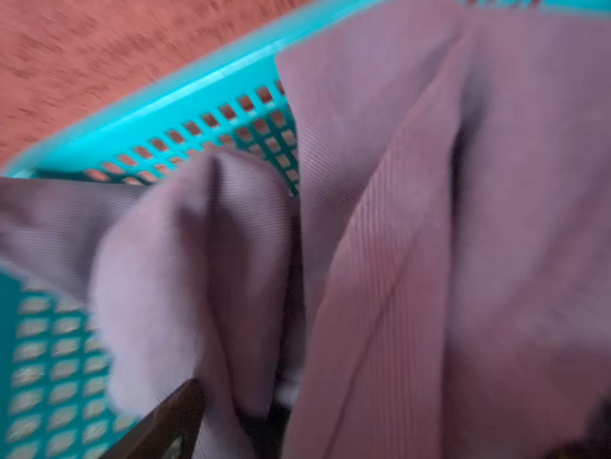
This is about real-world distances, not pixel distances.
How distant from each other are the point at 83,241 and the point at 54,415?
3.47 inches

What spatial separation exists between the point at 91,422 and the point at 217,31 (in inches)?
9.03

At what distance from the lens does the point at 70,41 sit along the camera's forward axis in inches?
7.48

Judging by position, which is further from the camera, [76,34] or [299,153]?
[76,34]

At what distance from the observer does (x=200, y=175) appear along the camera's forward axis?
0.357 feet

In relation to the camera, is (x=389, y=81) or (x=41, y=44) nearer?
(x=389, y=81)

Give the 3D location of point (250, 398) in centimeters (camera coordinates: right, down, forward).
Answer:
(-1.9, 5.7, 10.7)

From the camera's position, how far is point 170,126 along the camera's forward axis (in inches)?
6.16

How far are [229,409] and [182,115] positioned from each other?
12.5cm

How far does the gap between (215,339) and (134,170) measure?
0.405 feet

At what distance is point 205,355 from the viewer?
0.323 ft

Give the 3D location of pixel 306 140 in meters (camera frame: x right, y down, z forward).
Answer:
(0.001, -0.029, 0.101)

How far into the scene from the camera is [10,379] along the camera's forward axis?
0.157 m

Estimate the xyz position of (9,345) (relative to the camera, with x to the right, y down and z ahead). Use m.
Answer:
(-0.146, 0.054, 0.162)

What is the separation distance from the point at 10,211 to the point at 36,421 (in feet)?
0.319

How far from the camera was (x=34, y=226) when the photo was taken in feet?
0.481

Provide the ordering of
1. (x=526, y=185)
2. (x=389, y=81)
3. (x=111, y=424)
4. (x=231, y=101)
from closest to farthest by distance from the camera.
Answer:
(x=526, y=185)
(x=389, y=81)
(x=231, y=101)
(x=111, y=424)

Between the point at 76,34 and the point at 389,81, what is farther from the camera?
the point at 76,34

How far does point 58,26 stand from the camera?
0.599 feet

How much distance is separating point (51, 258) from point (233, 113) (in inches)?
4.23

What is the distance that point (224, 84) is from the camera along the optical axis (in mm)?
140

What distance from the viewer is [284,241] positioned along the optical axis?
113 mm

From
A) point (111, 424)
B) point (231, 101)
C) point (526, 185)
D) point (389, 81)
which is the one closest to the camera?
point (526, 185)
